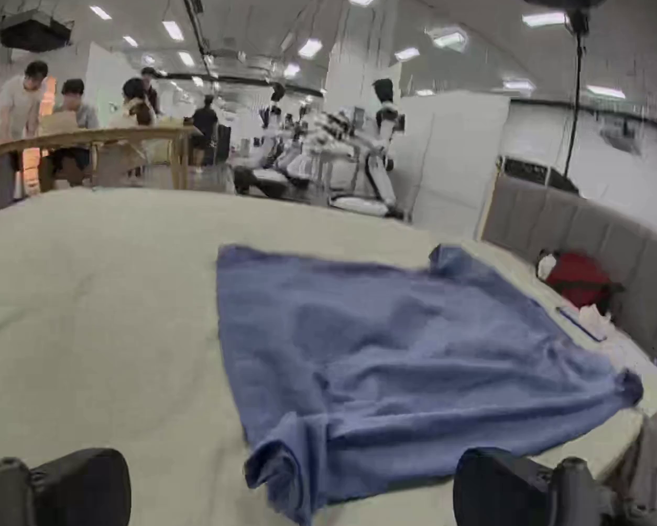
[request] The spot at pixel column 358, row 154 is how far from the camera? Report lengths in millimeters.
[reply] Approximately 2564 mm.
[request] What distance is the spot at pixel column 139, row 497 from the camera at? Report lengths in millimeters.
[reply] Approximately 114 mm.
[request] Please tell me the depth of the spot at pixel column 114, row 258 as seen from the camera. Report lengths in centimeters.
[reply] Approximately 42.5 cm.
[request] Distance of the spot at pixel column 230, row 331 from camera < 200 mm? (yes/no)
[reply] No.
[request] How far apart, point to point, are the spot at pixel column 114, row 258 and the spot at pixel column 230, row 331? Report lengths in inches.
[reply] Approximately 12.1 in.
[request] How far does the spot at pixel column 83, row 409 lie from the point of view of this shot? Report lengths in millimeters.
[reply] Approximately 153 mm.
